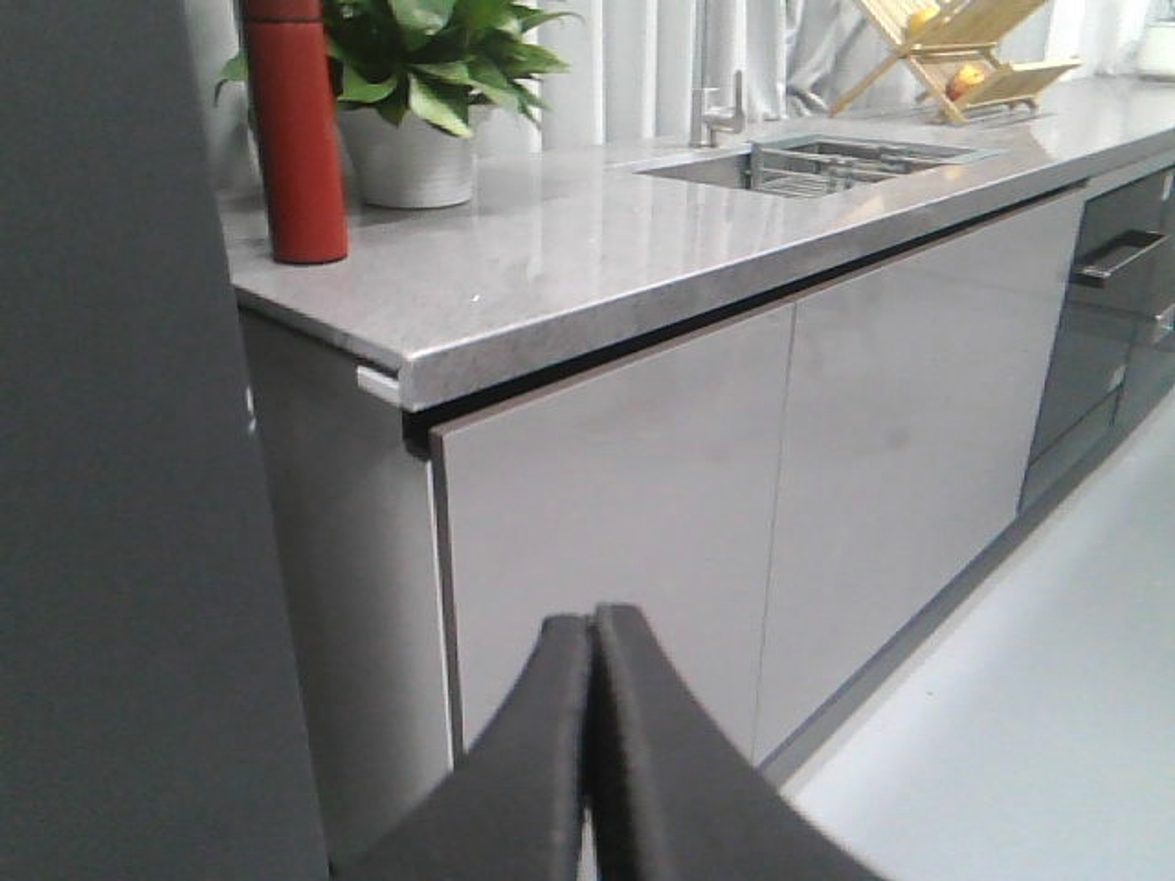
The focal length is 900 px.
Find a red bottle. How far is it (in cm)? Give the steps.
Location: (296, 127)
Edges: (255, 136), (335, 125)
Apparent span = sqrt((335 - 255)^2 + (136 - 125)^2) = 81 px
Physical span ≈ 7.0 cm
Distance = focal length * physical span / apparent span = 900 * 7.0 / 81 = 77.8 cm
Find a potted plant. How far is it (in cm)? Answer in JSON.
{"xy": [414, 72], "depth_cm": 96.5}
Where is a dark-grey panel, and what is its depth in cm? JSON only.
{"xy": [109, 459], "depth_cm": 45.8}
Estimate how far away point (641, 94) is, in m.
1.568
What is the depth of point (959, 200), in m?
1.254
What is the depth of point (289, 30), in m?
0.763
